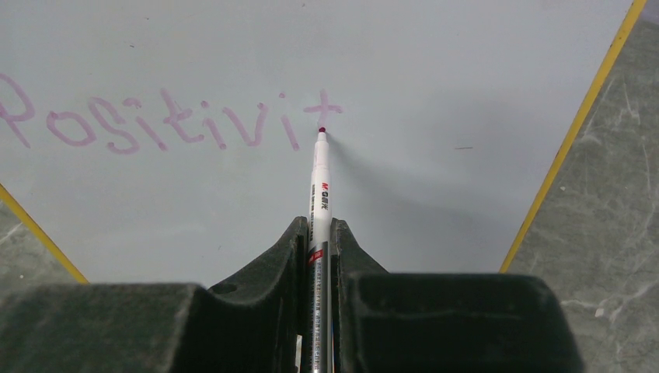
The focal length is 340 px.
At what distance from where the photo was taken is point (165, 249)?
0.24m

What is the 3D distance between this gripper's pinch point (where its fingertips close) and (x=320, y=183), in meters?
0.02

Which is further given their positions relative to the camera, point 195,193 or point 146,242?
point 146,242

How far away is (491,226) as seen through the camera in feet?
0.82

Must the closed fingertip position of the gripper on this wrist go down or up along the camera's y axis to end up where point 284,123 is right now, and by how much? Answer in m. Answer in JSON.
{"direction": "up", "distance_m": 0.052}

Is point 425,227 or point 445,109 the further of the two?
point 425,227

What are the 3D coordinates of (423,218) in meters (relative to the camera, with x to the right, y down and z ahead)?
(0.062, 0.024, 0.240)

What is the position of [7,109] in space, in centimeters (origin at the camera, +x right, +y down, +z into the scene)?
(-16.1, -3.7, 16.4)

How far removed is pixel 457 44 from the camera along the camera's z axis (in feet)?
0.51

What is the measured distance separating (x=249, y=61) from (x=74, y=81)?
0.08 metres

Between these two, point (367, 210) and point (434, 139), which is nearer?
point (434, 139)

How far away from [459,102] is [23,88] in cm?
21.4

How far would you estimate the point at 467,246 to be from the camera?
264mm

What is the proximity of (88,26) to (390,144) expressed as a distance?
0.502ft

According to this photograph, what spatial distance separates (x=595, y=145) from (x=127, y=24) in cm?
46.4

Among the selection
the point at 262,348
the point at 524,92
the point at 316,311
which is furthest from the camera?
the point at 524,92

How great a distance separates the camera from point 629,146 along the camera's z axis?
0.39m

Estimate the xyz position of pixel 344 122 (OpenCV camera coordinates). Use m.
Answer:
(0.005, -0.034, 0.182)

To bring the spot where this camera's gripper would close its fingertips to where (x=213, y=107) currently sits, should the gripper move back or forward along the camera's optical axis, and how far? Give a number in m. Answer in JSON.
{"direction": "forward", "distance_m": 0.022}

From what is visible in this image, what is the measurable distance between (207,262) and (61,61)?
156mm

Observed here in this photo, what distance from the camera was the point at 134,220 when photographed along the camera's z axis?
0.22 m

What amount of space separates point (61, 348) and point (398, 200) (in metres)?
0.21

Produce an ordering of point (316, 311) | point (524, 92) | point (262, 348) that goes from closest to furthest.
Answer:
1. point (262, 348)
2. point (316, 311)
3. point (524, 92)

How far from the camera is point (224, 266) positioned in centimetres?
25.9

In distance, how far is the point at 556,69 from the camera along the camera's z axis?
0.549 ft

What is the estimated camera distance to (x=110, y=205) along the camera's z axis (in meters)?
0.21

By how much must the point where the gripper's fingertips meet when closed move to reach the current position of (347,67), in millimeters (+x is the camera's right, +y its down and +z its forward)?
(12, -75, 12)
